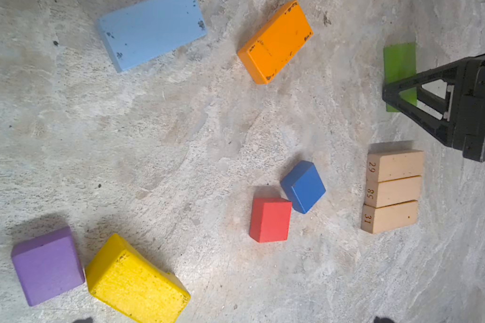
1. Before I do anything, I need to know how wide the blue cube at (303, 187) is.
Roughly 3.5 centimeters.
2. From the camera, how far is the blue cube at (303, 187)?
Roughly 26.3 centimeters.
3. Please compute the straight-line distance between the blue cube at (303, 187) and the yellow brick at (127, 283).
Roughly 15.0 centimeters.
